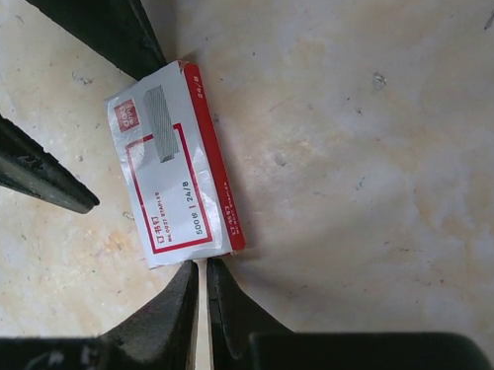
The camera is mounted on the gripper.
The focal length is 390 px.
Physically, the red-and-white box is about 6.7 centimetres in length.
The red-and-white box is at a depth of 13.8 centimetres.
